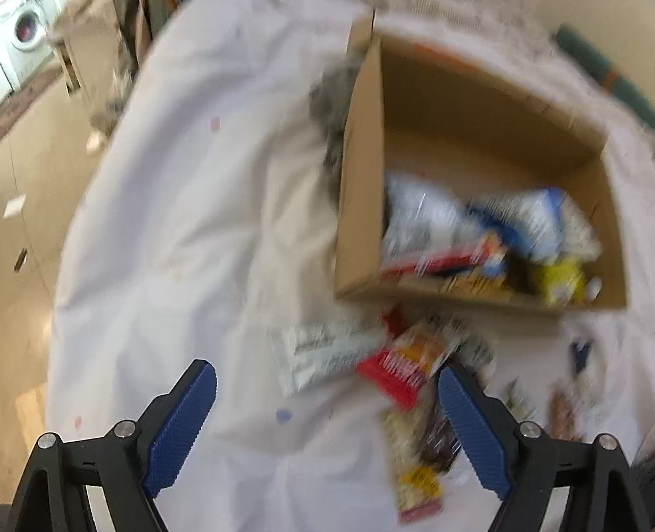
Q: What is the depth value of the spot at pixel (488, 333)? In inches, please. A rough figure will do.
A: Roughly 10 in
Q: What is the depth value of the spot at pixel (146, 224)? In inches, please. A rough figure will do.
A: Roughly 9 in
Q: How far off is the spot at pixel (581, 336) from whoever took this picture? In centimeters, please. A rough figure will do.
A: Roughly 26 cm
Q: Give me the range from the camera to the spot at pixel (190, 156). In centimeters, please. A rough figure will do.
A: Roughly 27 cm
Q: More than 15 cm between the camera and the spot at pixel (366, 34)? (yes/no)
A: Yes
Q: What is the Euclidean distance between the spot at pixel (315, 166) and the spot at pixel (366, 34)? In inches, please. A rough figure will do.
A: Roughly 5 in
